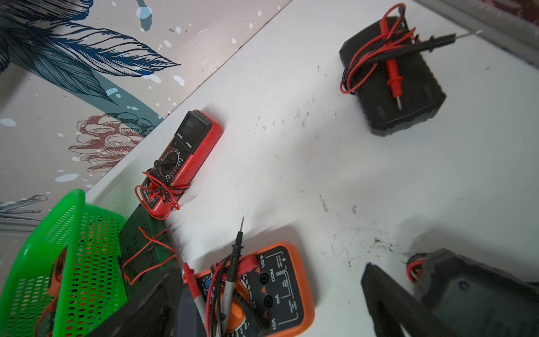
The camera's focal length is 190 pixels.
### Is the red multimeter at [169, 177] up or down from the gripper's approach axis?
Down

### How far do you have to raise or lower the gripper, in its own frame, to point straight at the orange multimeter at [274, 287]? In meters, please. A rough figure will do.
Down 0.10 m

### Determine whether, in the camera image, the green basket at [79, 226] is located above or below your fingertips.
Above

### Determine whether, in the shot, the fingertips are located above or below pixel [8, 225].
Below

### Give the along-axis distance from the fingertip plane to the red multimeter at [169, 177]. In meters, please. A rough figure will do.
0.23 m

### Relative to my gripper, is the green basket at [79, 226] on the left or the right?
Left

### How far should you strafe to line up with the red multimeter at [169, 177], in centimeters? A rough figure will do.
Left 18 cm

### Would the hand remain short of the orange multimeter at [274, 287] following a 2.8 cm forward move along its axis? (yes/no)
Yes

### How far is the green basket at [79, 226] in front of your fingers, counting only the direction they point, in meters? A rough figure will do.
0.17 m

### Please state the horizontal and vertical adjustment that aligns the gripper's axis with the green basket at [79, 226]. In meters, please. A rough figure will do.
Left 0.32 m and down 0.14 m

